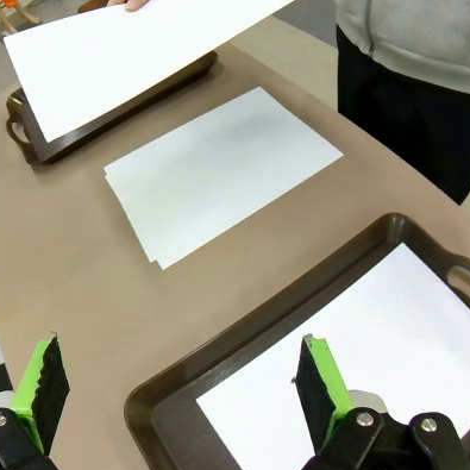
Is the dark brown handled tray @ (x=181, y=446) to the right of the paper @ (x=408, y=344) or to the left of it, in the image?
left
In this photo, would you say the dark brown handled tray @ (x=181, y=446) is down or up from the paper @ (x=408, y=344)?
down
